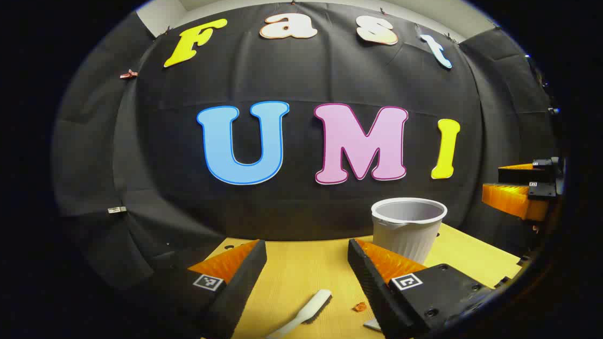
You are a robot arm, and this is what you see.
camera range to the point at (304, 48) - 44.4 cm
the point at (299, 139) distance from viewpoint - 51.2 cm
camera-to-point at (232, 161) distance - 51.0 cm
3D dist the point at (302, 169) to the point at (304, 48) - 46.9 cm
